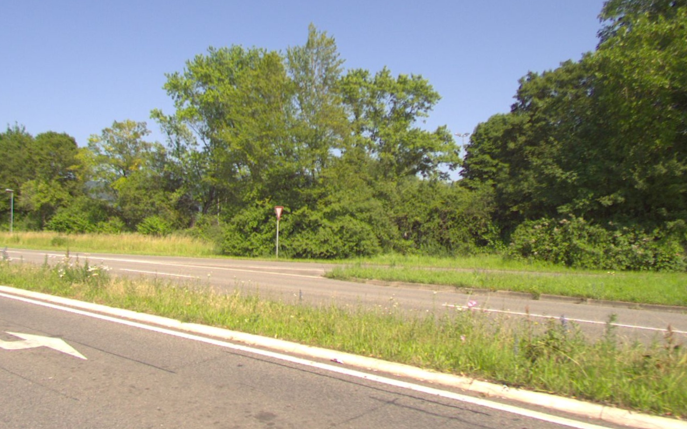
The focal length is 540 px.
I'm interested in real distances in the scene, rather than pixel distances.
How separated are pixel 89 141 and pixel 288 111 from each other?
1422 inches

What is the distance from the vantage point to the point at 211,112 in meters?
43.4

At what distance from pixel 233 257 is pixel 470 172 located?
39388mm

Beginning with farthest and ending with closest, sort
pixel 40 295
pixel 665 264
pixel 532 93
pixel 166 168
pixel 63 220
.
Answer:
pixel 63 220, pixel 166 168, pixel 532 93, pixel 665 264, pixel 40 295

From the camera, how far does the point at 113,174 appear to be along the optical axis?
57.1m

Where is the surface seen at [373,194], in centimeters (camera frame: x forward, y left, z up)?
(3082, -162, 112)

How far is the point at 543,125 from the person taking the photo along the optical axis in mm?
32620

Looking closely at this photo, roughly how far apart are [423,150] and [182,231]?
76.6ft

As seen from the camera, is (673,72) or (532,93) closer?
(673,72)

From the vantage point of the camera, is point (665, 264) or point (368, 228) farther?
point (368, 228)

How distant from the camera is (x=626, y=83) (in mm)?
21564

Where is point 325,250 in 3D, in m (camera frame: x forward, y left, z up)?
(26.99, 0.95, -1.75)

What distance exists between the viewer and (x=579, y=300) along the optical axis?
42.3 feet

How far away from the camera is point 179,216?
49.1 meters

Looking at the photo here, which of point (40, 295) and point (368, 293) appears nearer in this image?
point (40, 295)

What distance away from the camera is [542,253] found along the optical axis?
975 inches

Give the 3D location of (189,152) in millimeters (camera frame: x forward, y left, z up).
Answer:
(52751, 15492, 6131)

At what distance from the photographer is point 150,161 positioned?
5270 cm

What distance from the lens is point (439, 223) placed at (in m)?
36.1

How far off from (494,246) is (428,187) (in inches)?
249

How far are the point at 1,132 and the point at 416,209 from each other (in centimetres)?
6742

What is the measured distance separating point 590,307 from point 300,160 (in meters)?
20.4

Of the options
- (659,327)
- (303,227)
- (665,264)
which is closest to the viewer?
(659,327)
